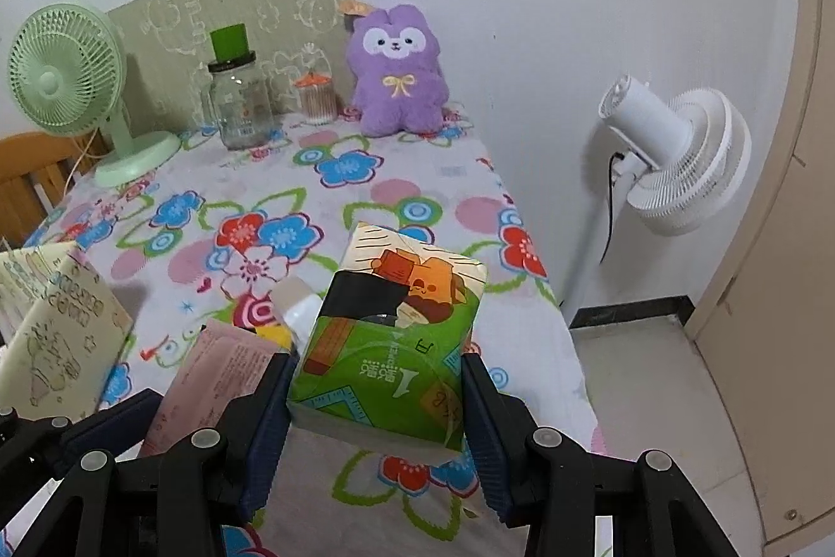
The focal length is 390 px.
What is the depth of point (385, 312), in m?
0.117
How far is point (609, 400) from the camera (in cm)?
93.5
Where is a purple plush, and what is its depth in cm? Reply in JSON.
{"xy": [394, 49], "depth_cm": 49.5}
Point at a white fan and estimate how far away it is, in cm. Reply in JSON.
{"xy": [686, 160], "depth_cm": 45.9}
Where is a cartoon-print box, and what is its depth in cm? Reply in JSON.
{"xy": [376, 383], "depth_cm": 10.5}
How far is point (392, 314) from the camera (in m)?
0.117
